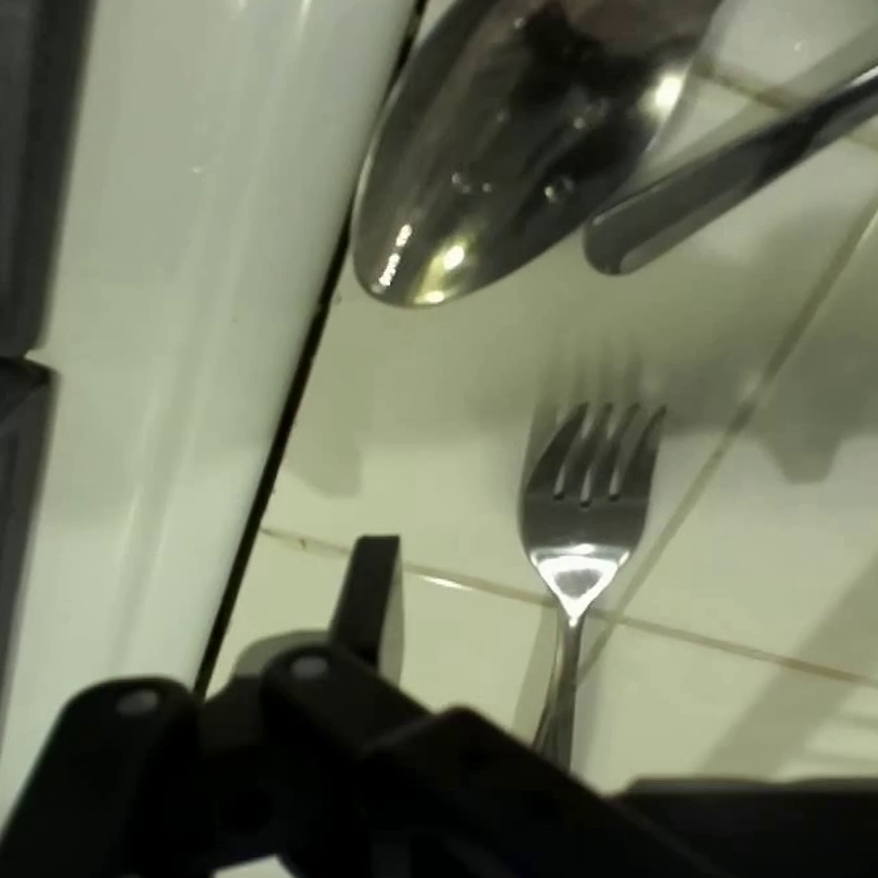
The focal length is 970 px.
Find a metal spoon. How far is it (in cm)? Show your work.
Pixel: (529, 106)
Opposite edges: (423, 41), (630, 174)
Size in the image = sqrt((630 - 423)**2 + (174 - 41)**2) = 246 px
Physical size ~ 3.5 cm
Distance = focal length * physical size / size in the image = 970 * 3.5 / 246 = 13.8 cm
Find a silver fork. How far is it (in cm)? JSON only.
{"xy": [588, 481], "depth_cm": 18.8}
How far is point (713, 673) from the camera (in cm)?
22.8
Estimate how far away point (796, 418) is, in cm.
18.4
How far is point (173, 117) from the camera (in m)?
0.151
